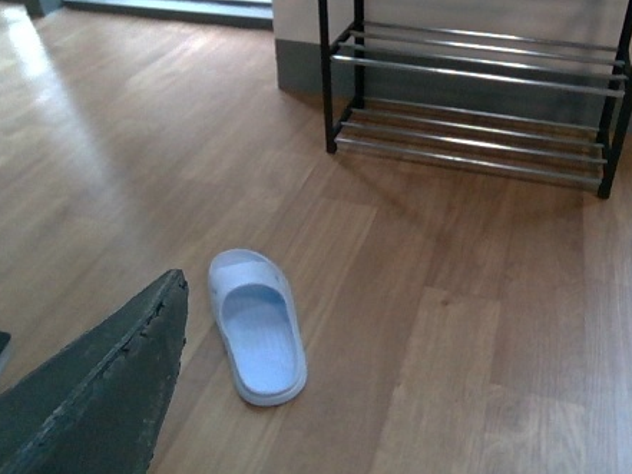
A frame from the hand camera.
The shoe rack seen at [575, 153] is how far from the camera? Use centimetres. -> 109.5 cm.
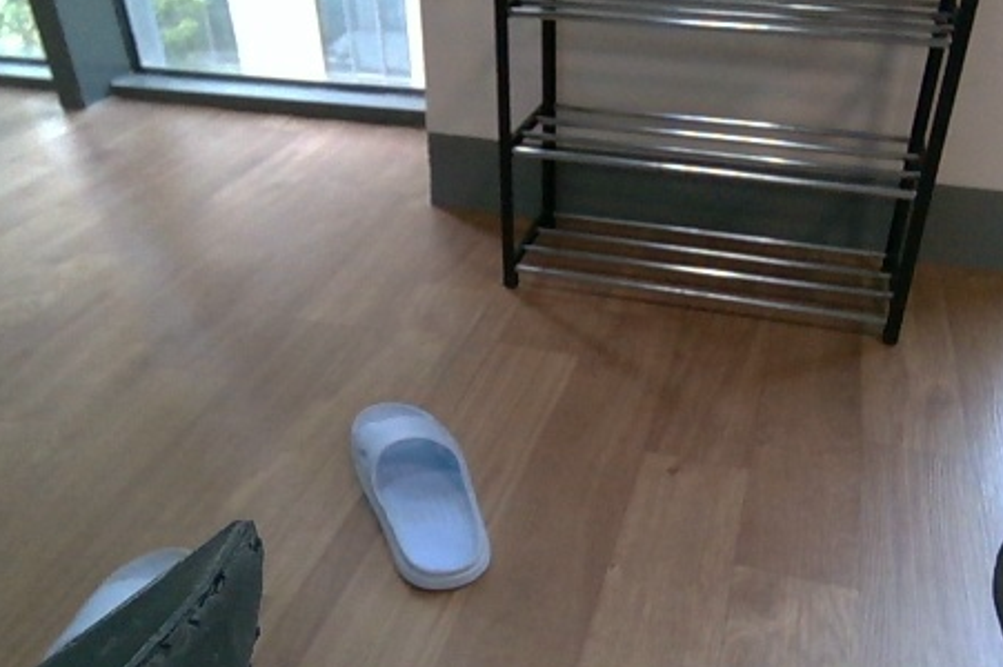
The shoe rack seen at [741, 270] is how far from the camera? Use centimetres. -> 127.3 cm.
